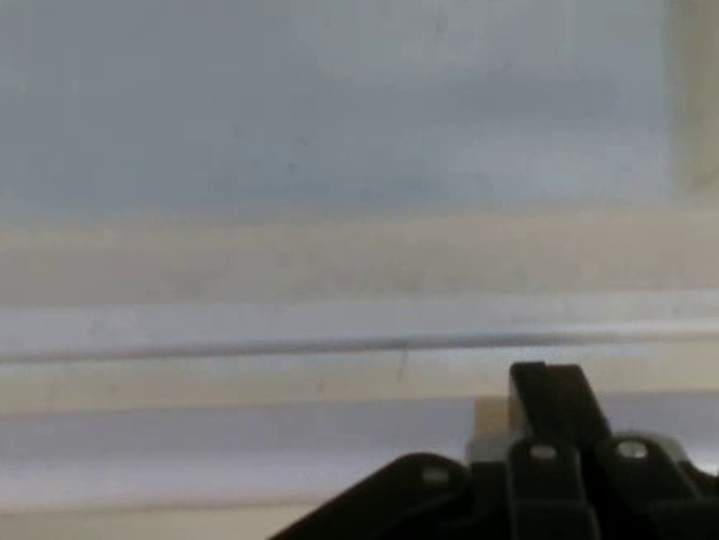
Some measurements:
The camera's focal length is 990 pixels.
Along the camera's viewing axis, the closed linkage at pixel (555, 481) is 13 centimetres out.
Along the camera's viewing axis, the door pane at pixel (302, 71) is 36 centimetres out.
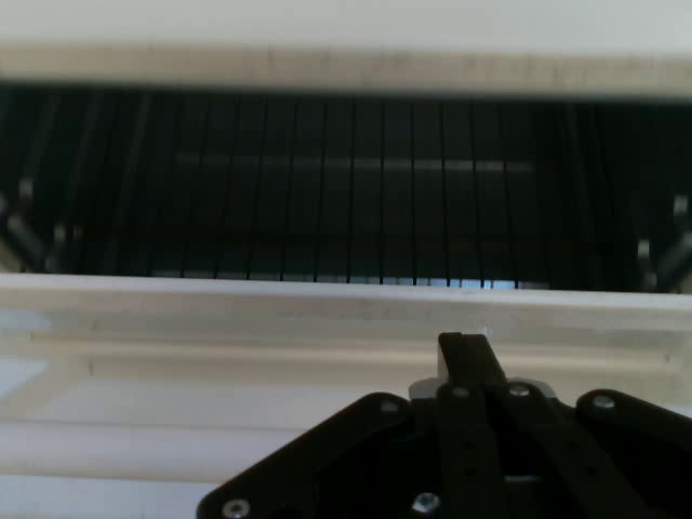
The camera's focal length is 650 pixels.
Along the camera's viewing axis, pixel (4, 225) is 39 centimetres out.
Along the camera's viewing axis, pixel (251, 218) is 50 centimetres out.
